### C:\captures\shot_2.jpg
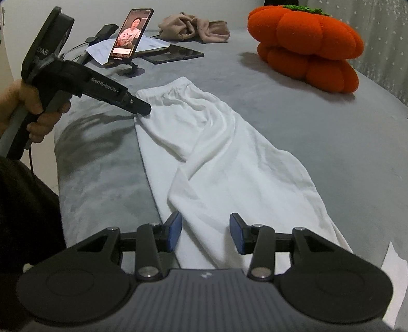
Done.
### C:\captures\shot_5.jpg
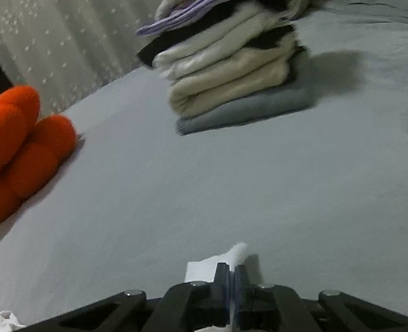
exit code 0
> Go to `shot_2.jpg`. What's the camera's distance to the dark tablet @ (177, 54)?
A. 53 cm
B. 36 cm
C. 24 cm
A
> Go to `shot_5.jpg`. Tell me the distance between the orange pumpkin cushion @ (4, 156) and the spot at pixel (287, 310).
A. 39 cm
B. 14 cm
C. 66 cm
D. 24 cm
C
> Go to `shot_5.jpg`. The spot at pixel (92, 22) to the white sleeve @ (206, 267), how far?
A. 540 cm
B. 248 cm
B
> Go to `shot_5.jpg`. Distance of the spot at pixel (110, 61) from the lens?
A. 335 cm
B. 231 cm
B
